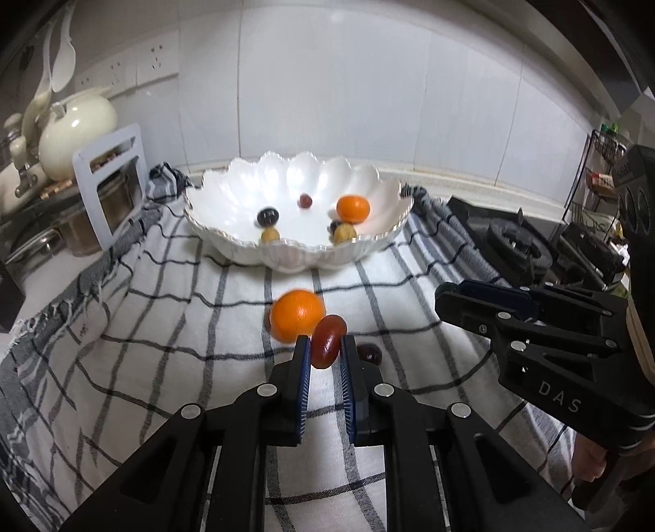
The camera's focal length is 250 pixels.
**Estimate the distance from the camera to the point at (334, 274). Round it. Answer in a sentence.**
The camera's distance to the point at (334, 274) comes out to 11 in.

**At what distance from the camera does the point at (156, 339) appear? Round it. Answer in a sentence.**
Seen from the camera, the point at (156, 339) lies at a depth of 8 in.

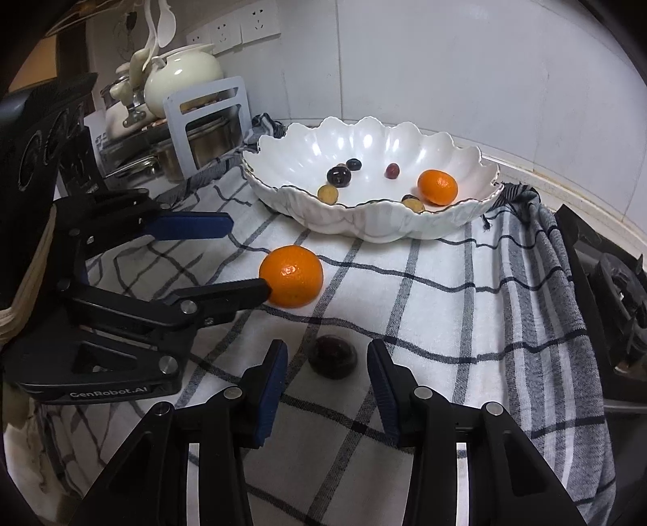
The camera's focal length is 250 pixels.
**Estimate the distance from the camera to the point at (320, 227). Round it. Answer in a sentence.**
The camera's distance to the point at (320, 227) comes out to 8 in.

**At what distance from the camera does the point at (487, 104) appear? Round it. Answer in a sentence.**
Seen from the camera, the point at (487, 104) lies at a depth of 10 in.

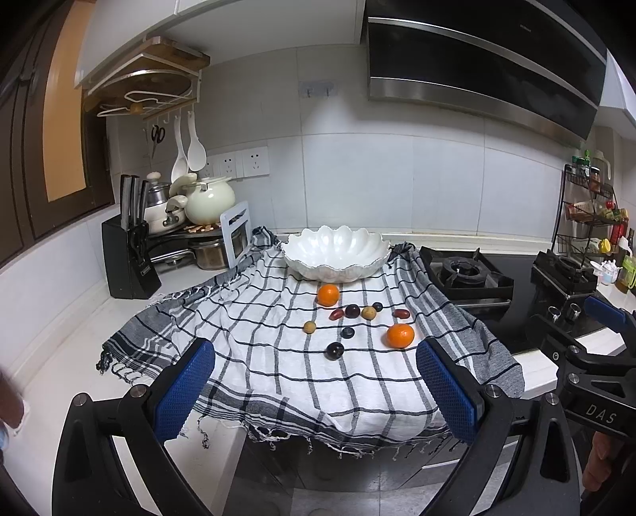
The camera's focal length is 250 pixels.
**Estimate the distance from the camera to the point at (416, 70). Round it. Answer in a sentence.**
The camera's distance to the point at (416, 70) comes out to 16 in.

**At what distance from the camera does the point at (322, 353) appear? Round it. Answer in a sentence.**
Seen from the camera, the point at (322, 353) lies at a depth of 15 in.

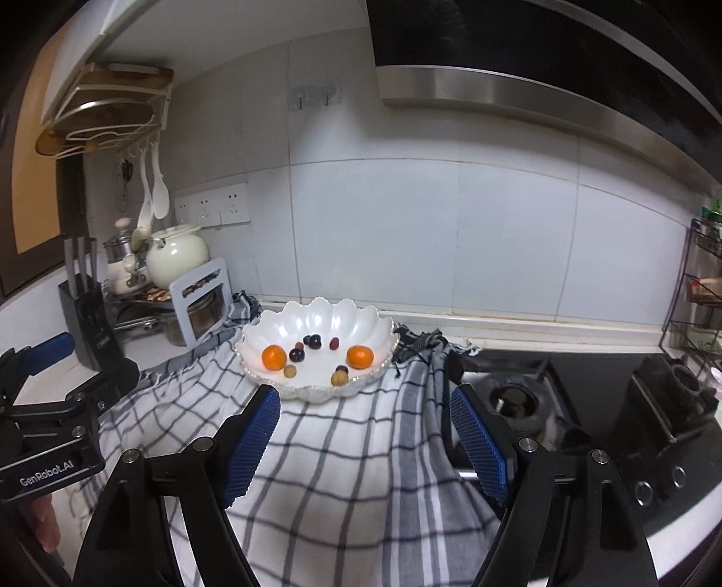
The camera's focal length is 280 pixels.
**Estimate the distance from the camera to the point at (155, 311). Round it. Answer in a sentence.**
The camera's distance to the point at (155, 311) comes out to 20 in.

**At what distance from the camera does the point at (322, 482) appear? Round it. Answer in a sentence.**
Seen from the camera, the point at (322, 482) lies at a depth of 11 in.

